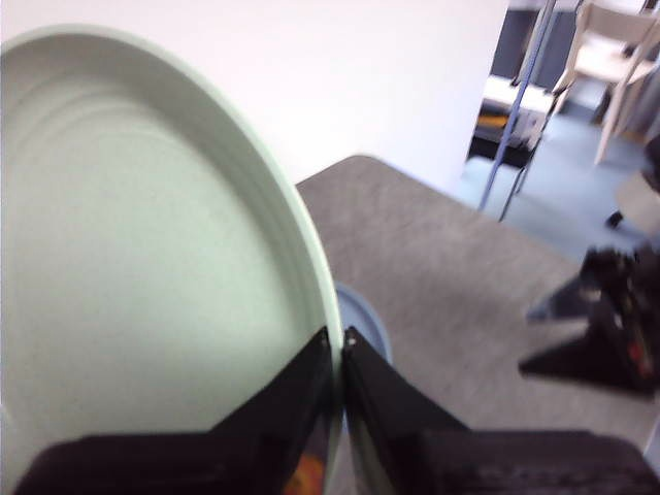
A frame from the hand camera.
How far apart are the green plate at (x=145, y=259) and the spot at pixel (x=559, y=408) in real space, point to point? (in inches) Just about 27.6 in.
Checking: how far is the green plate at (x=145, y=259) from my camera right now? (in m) 0.163 m or so.
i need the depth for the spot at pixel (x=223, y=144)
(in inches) The spot at pixel (x=223, y=144) sits about 5.6 in away.
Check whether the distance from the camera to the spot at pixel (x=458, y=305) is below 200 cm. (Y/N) Y
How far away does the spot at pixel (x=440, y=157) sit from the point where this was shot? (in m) Estimated at 1.579 m.
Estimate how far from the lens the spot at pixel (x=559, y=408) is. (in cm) It's 69.4 cm away.
